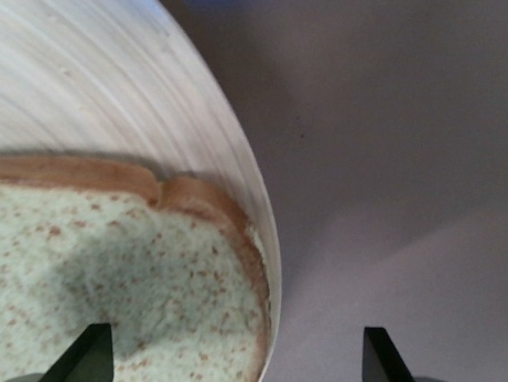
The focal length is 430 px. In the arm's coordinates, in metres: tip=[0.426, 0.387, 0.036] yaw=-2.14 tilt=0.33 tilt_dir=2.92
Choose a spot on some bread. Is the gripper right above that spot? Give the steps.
Bread: pixel (38, 247)
Spot straight below the gripper: (241, 336)
Offset right in the image ≈ -0.065 m
Offset up in the image ≈ 0.046 m
Image right, in the arm's axes = (cos(yaw), sin(yaw)) = (cos(-2.14), sin(-2.14)) = (-0.539, -0.842)
Image up, in the arm's axes = (-sin(yaw), cos(yaw)) = (0.842, -0.539)
Move = offset right × image right + offset up × image up = -0.065 × (-0.539, -0.842) + 0.046 × (0.842, -0.539) = (0.074, 0.030) m
Goal = tip + move = (0.426, 0.387) + (0.074, 0.030) = (0.500, 0.417) m
Distance to move = √(0.074² + 0.030²) = 0.080 m
Lined up (within 0.02 m)? 0.080 ≥ 0.02, so no
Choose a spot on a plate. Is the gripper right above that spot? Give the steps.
Plate: pixel (47, 51)
Spot straight below the gripper: (241, 336)
Offset right in the image ≈ -0.050 m
Offset up in the image ≈ 0.107 m
Image right, in the arm's axes = (cos(yaw), sin(yaw)) = (cos(-2.14), sin(-2.14)) = (-0.539, -0.842)
Image up, in the arm's axes = (-sin(yaw), cos(yaw)) = (0.842, -0.539)
Move = offset right × image right + offset up × image up = -0.050 × (-0.539, -0.842) + 0.107 × (0.842, -0.539) = (0.117, -0.016) m
Goal = tip + move = (0.426, 0.387) + (0.117, -0.016) = (0.543, 0.371) m
Distance to move = √(0.117² + (-0.016)²) = 0.118 m
Lined up (within 0.02 m)? 0.118 ≥ 0.02, so no
